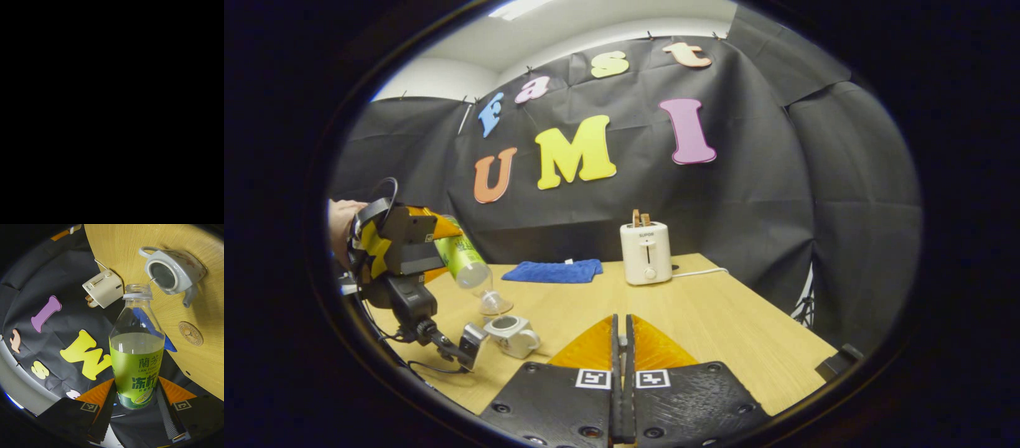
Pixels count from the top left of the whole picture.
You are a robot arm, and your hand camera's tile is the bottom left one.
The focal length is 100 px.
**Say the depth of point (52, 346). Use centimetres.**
65.9

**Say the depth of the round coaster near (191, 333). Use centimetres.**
23.7

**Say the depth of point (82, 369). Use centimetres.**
66.8

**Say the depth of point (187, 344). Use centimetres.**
30.5

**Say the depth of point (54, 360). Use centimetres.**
68.6

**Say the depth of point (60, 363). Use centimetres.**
68.3

